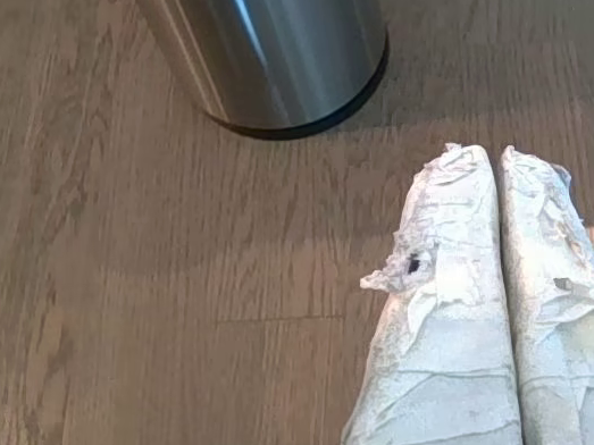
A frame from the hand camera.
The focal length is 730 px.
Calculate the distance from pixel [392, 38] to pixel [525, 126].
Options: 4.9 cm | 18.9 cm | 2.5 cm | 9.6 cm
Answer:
18.9 cm
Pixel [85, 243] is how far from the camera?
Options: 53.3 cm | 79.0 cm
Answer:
79.0 cm
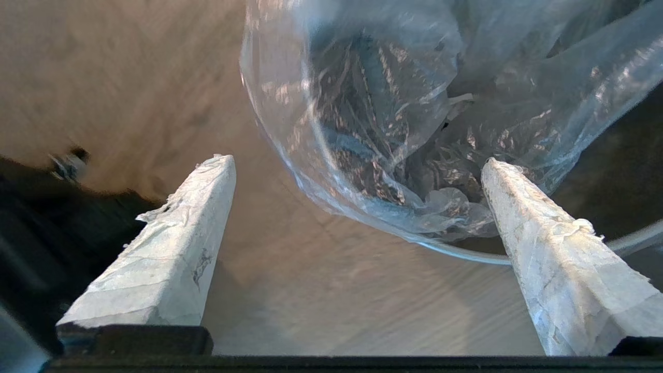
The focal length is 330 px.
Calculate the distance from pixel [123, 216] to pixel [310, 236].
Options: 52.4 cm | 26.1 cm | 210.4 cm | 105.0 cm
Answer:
26.1 cm
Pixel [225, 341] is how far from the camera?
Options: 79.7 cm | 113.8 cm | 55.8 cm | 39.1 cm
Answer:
55.8 cm
